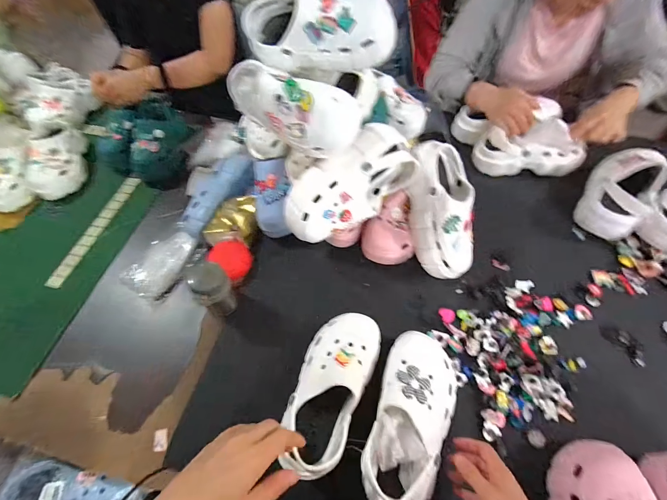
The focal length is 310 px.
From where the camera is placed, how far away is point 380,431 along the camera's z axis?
418 mm

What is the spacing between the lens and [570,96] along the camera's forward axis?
92.3 centimetres

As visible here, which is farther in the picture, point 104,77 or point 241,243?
point 104,77

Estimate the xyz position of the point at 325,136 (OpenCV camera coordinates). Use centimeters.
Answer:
(-1.2, -17.7, 48.0)

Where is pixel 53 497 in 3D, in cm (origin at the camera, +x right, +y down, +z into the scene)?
(-53.0, 46.9, 58.0)

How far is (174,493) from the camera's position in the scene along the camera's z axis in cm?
26.9

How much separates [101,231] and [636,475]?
116.6cm

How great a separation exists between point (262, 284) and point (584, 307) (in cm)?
61.9

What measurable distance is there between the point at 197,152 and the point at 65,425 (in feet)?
2.445

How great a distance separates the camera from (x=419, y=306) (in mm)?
589

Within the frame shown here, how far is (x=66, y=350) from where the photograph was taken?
26.32 inches

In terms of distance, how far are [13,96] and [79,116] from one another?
226 mm

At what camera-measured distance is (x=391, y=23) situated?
0.472m

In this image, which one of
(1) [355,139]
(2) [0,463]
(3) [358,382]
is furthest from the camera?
(2) [0,463]

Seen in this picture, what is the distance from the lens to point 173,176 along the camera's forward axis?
93.1 cm

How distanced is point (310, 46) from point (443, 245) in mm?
400

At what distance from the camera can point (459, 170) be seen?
579mm

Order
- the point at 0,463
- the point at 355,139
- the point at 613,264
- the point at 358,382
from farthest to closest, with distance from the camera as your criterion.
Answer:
the point at 0,463 > the point at 613,264 > the point at 355,139 > the point at 358,382

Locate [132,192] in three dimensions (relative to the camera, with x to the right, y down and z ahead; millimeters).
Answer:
(-578, -166, 883)

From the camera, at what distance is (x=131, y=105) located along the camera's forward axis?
0.947 metres

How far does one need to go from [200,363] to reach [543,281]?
74.1 centimetres

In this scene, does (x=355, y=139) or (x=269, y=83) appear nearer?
(x=269, y=83)

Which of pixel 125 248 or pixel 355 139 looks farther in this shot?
pixel 125 248
